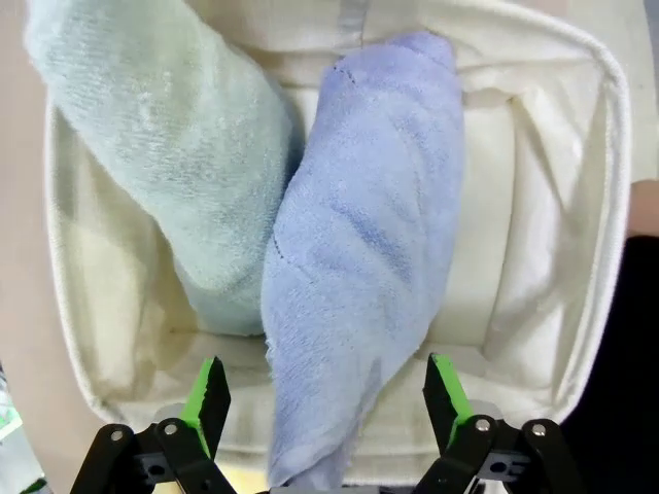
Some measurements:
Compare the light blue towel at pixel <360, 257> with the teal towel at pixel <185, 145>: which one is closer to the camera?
the teal towel
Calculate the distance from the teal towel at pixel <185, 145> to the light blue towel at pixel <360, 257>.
8.4 centimeters
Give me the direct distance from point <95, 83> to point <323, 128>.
11.2 centimeters
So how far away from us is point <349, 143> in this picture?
16.7 centimeters
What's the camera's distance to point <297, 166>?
21.4 centimeters
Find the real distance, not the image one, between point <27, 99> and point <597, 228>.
47.6 centimeters
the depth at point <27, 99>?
25.8 centimeters
